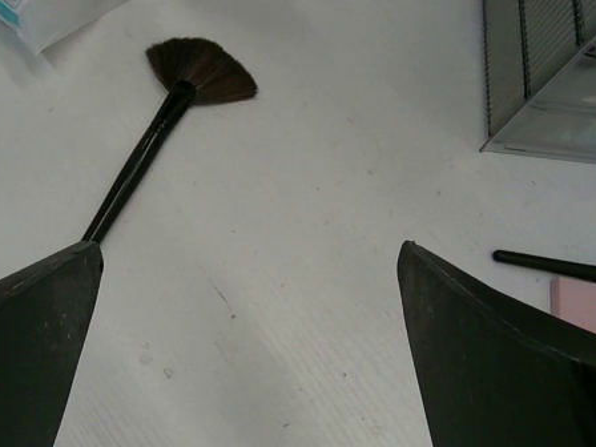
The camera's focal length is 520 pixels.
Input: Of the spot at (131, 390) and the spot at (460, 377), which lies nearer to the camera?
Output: spot at (460, 377)
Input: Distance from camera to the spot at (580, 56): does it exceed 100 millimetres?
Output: Yep.
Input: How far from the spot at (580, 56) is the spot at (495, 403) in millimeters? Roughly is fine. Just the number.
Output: 238
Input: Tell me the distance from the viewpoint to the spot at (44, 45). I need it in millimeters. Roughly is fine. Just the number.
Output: 328
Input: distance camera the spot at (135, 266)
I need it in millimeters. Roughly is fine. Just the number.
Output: 310
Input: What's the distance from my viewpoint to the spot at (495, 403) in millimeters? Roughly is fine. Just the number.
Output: 94
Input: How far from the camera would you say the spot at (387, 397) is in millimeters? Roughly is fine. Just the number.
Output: 305
